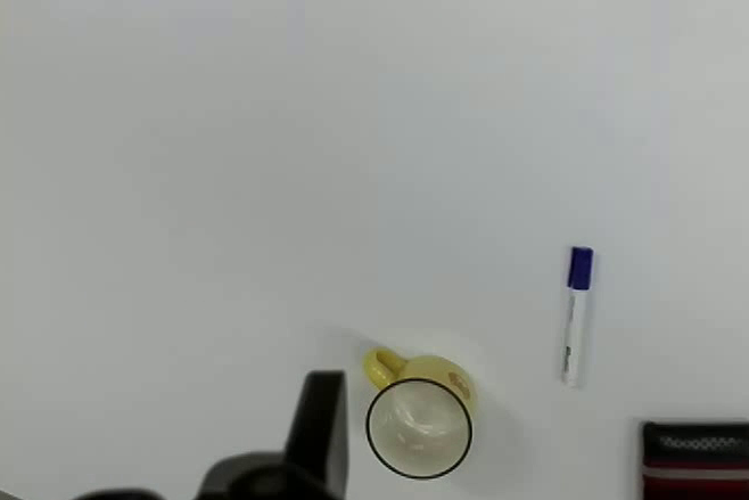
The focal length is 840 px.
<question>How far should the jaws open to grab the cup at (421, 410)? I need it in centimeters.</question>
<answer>about 10.0 cm</answer>
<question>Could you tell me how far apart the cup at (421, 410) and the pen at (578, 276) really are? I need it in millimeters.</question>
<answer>about 195 mm</answer>
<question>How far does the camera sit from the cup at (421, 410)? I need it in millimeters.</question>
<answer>about 796 mm</answer>
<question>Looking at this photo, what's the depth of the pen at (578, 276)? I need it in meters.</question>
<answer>about 0.760 m</answer>
